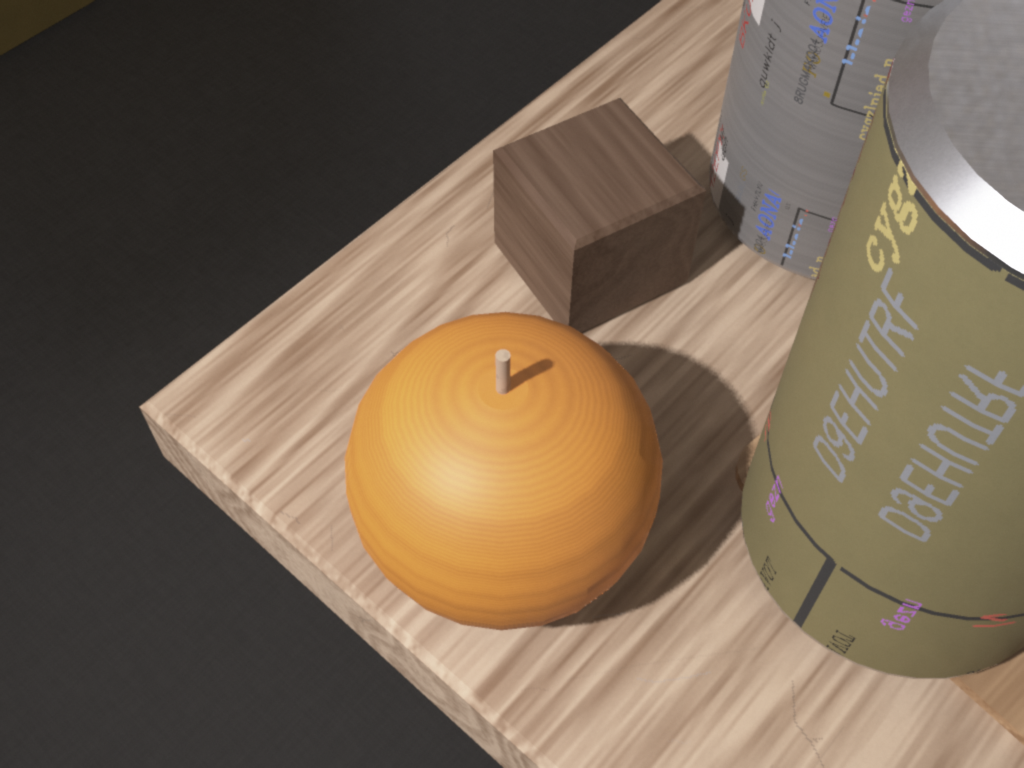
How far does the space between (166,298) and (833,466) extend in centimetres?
118.3

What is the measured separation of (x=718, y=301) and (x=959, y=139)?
0.14 m

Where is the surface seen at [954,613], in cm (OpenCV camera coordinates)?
(7.6, 4.0, 19.7)

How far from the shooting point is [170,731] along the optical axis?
101.0 cm

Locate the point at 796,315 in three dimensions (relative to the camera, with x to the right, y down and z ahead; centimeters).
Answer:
(7.0, -1.7, 28.2)

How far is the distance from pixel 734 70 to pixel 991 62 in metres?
0.12

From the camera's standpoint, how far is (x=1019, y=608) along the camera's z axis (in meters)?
0.20

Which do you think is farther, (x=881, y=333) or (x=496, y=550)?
(x=496, y=550)

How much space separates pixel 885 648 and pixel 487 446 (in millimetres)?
86

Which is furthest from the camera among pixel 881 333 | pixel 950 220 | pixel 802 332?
pixel 802 332

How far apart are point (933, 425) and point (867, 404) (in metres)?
0.01

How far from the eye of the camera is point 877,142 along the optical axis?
153 mm

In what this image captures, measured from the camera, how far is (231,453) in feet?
0.85

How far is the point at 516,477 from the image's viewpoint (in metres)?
0.20

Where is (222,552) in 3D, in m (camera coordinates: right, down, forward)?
(-0.280, 0.163, 1.107)

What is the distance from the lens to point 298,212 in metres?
1.35

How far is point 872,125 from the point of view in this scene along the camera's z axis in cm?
15.8

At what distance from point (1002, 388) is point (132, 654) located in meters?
1.02

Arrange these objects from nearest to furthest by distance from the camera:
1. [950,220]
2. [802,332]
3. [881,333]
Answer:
[950,220], [881,333], [802,332]

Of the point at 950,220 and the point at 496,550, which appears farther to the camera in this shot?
the point at 496,550

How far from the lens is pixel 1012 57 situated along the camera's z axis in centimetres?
14.9

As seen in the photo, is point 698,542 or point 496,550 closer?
point 496,550

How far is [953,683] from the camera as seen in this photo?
23.0 cm
